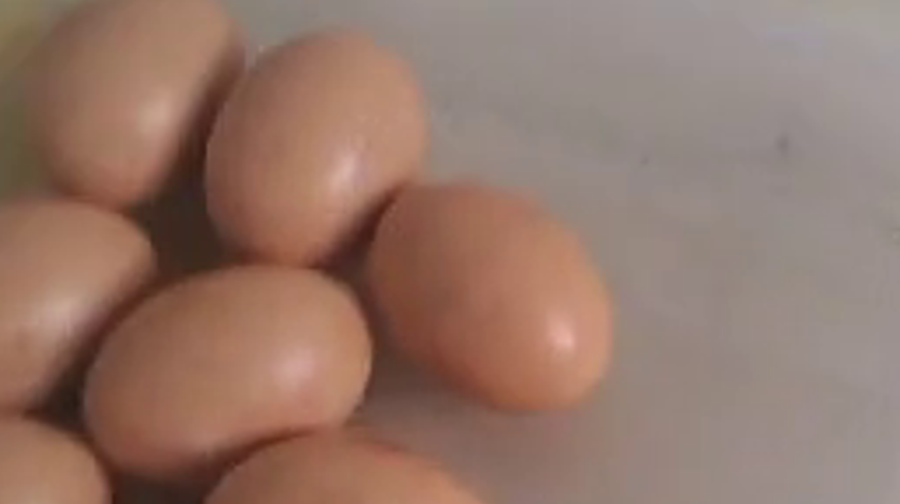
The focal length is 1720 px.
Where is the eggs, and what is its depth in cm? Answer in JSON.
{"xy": [222, 365], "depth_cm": 33.4}
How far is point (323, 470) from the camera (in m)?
0.325
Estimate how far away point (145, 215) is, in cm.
37.9
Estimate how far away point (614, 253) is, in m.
0.392
